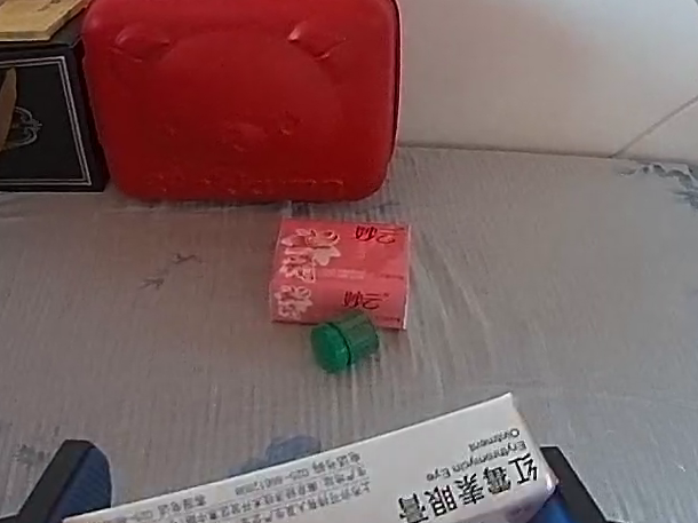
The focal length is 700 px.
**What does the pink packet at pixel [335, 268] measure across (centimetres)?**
11.4 cm

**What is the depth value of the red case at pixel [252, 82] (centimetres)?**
61.0 cm

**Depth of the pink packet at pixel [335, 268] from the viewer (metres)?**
0.587 m

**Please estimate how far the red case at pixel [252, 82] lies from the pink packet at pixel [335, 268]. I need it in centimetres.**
18.2 cm

